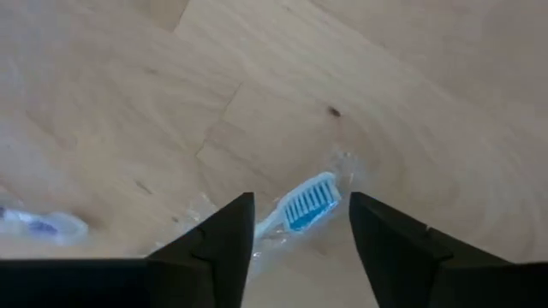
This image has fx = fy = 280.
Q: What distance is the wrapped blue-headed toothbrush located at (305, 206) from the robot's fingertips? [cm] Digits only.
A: 1.7
